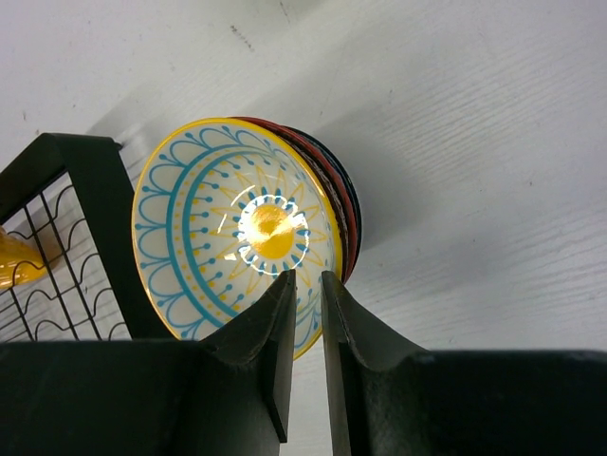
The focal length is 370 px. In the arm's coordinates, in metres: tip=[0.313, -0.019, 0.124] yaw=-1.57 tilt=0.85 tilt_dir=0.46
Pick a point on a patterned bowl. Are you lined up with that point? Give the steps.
Patterned bowl: at (232, 211)
Where the gripper would land if lowered vertically: (385, 240)
Offset right in the picture ≈ -0.072 m
Offset up in the picture ≈ 0.022 m
Picture right, in the arm's axes = (cos(yaw), sin(yaw)) = (cos(-1.57), sin(-1.57)) = (0.001, -1.000)
Picture up, in the arm's axes = (-sin(yaw), cos(yaw)) = (1.000, 0.001)
Move = offset right · picture right + offset up · picture up = -0.072 · (0.001, -1.000) + 0.022 · (1.000, 0.001) = (0.022, 0.072) m
Goal = tip + move = (0.313, -0.019) + (0.022, 0.072) = (0.335, 0.053) m
Length of the move = √(0.022² + 0.072²) = 0.075 m
Lined up (within 0.02 m)? 0.075 ≥ 0.02, so no
